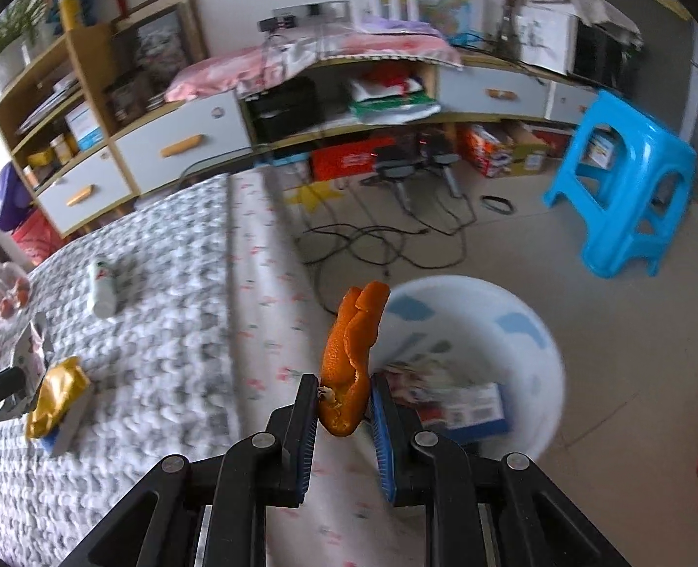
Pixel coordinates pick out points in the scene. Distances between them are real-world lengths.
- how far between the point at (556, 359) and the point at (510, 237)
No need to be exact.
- 624mm
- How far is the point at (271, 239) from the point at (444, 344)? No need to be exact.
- 234mm
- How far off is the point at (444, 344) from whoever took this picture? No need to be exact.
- 344mm
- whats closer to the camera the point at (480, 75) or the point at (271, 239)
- the point at (271, 239)
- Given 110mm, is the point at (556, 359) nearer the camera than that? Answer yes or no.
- no
